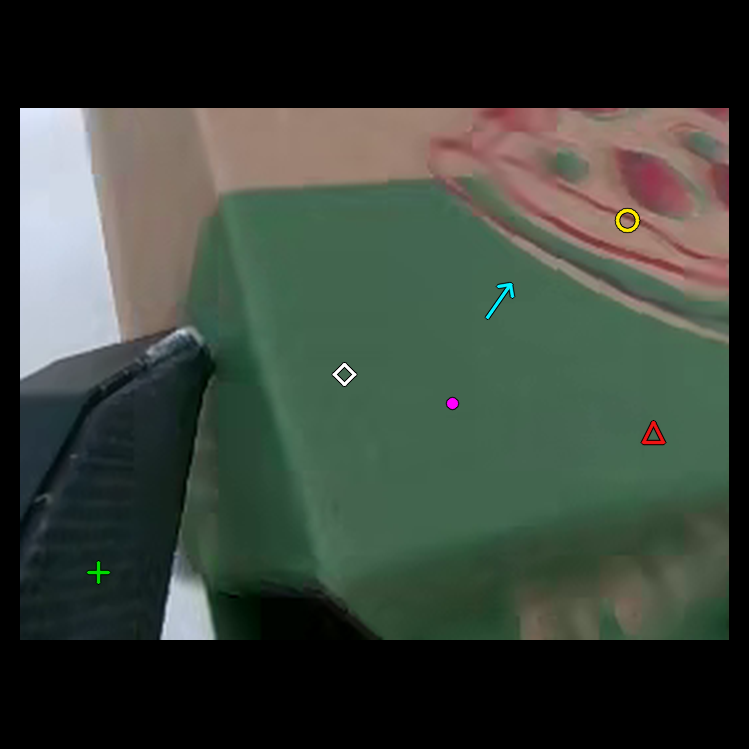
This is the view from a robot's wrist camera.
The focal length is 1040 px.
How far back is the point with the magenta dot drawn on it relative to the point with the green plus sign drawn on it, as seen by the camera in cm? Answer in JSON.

{"result_cm": 2.4}

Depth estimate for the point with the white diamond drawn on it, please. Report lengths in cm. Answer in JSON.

{"result_cm": 10.0}

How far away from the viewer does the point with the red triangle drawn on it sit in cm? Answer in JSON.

{"result_cm": 10.2}

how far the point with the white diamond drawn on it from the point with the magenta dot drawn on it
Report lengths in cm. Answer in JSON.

{"result_cm": 1.1}

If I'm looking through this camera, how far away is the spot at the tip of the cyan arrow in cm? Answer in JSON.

{"result_cm": 11.0}

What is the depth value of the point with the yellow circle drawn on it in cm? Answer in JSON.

{"result_cm": 11.9}

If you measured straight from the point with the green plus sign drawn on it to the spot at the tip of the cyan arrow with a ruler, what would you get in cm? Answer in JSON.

{"result_cm": 5.3}

